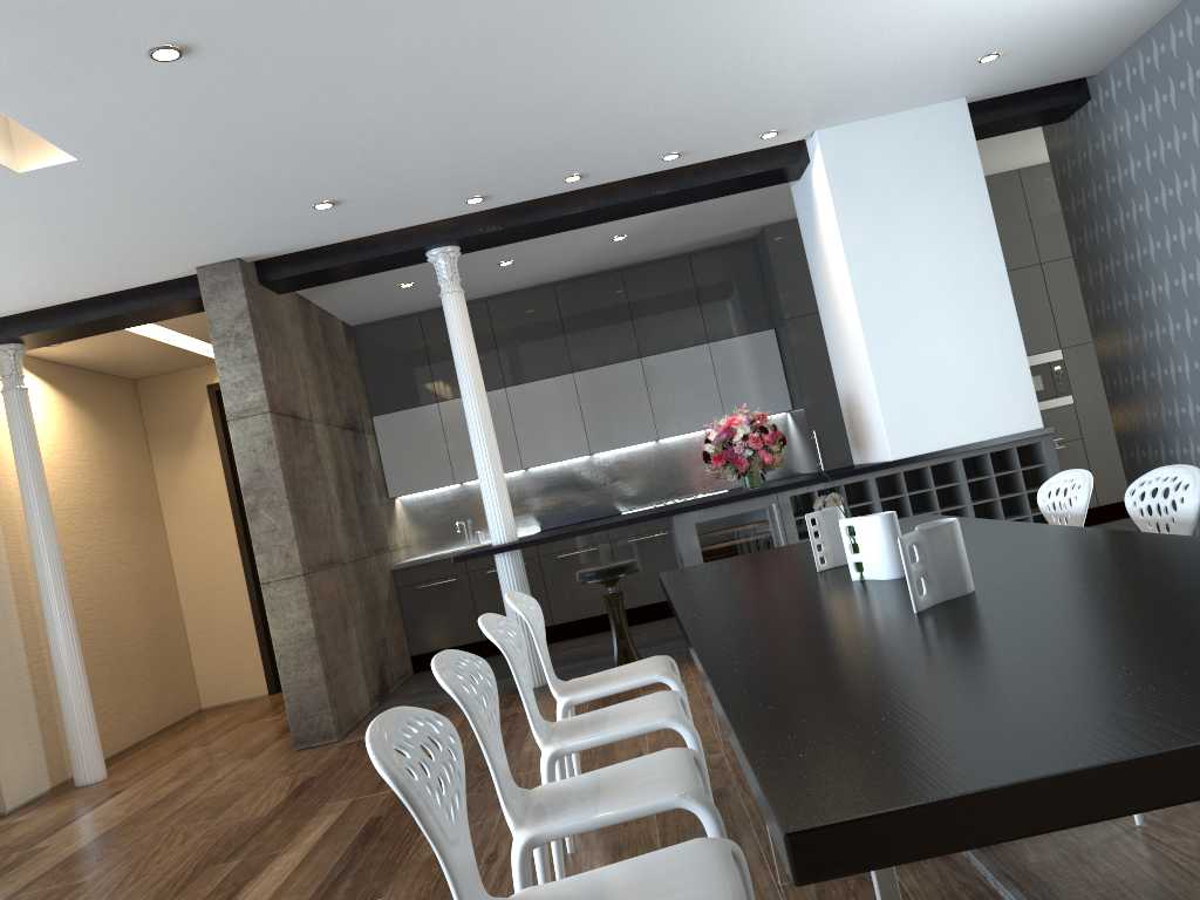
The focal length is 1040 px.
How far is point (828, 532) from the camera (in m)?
3.316
